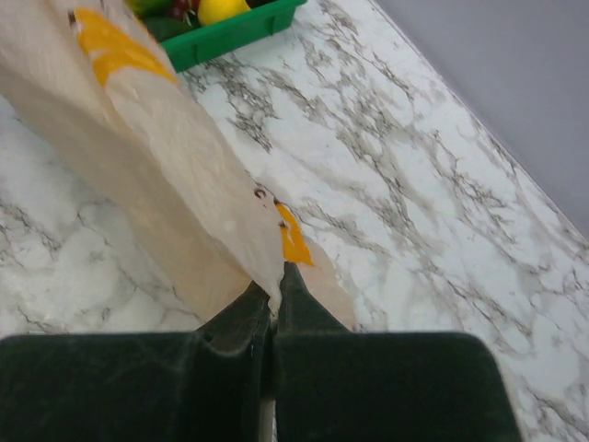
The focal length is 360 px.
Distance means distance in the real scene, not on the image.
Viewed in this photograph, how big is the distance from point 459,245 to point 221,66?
40.8cm

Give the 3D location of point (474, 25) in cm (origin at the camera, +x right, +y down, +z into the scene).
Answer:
(25.7, -28.6, 51.8)

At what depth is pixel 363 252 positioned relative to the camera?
44.6 cm

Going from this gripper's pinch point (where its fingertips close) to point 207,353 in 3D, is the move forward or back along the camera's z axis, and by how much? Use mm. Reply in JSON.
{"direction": "back", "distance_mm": 108}

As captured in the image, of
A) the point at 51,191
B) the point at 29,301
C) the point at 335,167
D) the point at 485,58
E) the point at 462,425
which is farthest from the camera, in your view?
the point at 485,58

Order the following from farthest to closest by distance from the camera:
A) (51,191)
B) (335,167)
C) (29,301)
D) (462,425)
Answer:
1. (335,167)
2. (51,191)
3. (29,301)
4. (462,425)

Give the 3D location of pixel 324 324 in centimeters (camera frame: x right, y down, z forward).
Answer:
(0.6, 2.4, 8.4)

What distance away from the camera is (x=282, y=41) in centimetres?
54.3

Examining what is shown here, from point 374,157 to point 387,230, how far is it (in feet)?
0.351

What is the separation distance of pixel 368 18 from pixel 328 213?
0.371 metres

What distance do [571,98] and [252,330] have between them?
56.5cm

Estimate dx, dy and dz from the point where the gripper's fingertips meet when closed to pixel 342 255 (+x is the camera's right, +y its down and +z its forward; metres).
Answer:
(0.062, 0.020, 0.290)

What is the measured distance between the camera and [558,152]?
51.2 cm

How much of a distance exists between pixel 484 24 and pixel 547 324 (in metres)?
0.420

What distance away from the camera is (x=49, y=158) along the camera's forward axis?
40.5cm

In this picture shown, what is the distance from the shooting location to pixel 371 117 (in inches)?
20.74

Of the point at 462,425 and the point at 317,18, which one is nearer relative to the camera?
the point at 462,425

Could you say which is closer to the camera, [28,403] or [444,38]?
[28,403]

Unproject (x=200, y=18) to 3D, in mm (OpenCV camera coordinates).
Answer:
(-128, -271, 475)

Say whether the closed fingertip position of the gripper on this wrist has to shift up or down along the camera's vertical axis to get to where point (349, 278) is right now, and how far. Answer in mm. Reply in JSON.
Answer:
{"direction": "down", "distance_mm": 46}

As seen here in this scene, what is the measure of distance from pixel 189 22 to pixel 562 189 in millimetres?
590

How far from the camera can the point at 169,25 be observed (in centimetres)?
44.0

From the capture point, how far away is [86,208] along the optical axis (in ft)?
1.294

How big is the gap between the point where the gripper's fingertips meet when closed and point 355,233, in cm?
31.5

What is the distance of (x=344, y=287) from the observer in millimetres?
425

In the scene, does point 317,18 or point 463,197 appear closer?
point 463,197

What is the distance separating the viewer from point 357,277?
43.3cm
